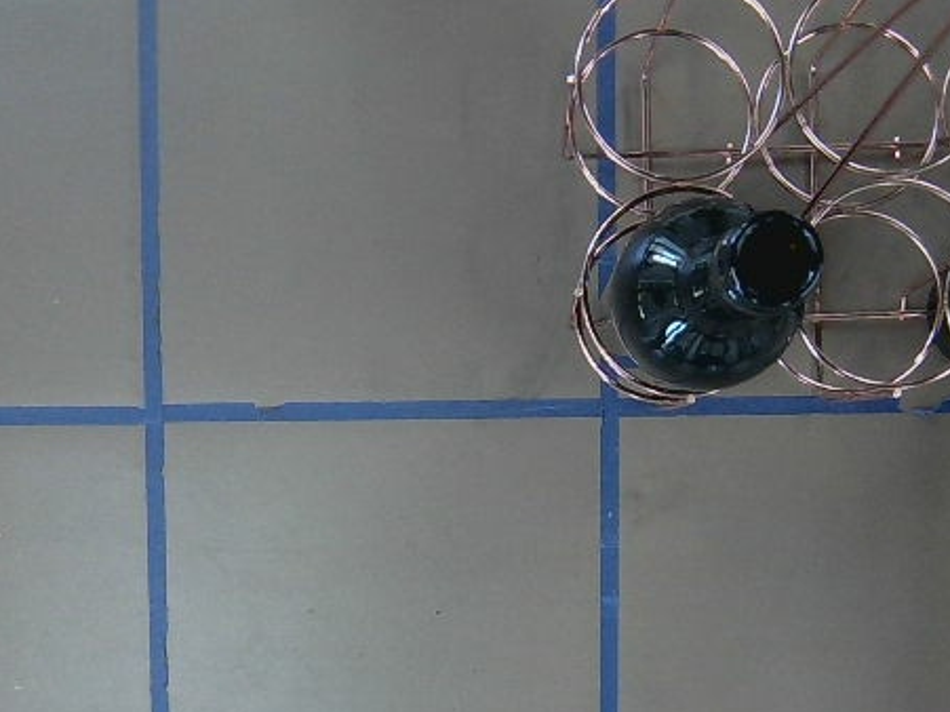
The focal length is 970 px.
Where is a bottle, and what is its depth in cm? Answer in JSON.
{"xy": [715, 279], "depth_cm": 28.3}
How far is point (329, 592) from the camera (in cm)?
52.7
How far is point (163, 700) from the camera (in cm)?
53.1
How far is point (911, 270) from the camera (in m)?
0.512
